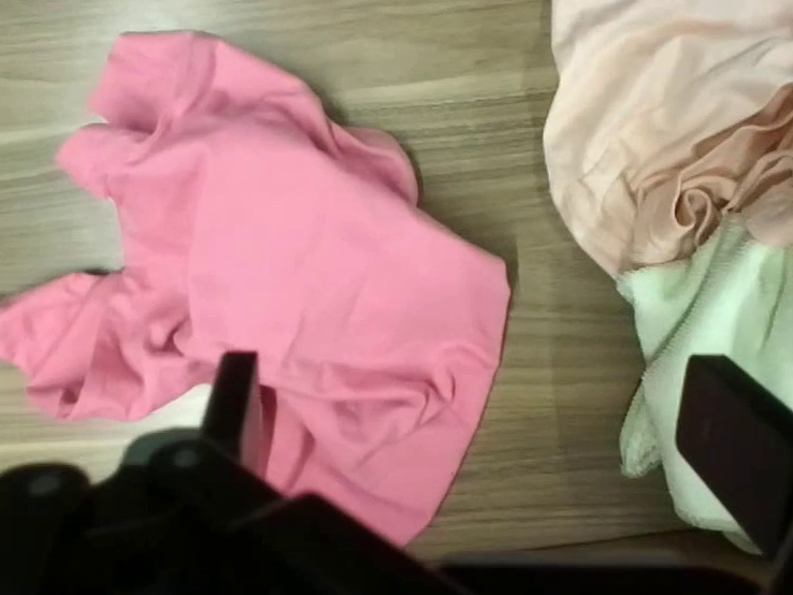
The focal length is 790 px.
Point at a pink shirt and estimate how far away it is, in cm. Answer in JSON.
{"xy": [310, 258], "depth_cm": 36.9}
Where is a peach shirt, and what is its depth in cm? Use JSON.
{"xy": [773, 97], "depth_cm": 37.0}
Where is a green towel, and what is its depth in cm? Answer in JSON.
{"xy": [773, 321], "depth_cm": 34.8}
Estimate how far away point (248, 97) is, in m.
0.375
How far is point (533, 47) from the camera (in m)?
0.396
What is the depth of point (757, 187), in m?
0.358
